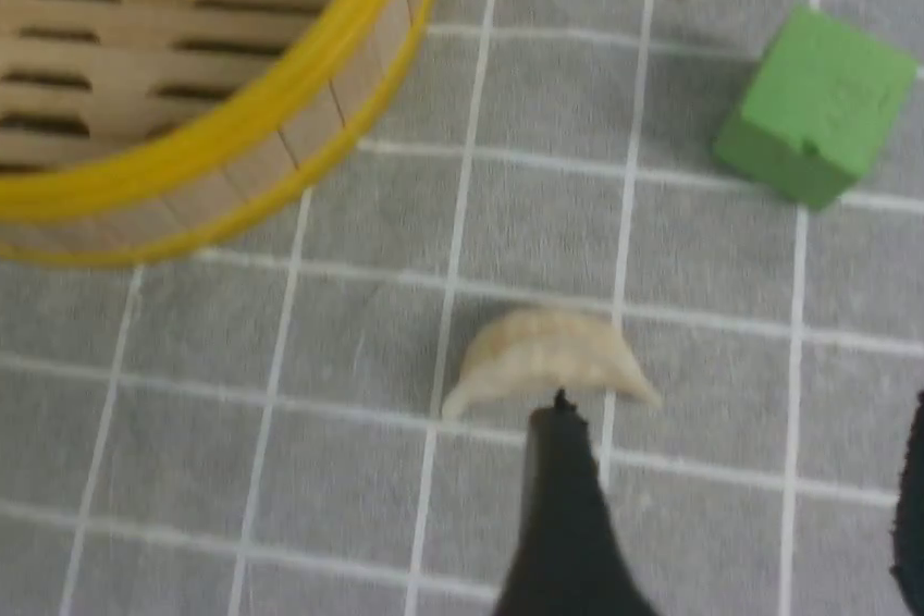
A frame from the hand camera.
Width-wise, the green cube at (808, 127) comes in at 36 mm.
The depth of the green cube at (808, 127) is 256 mm.
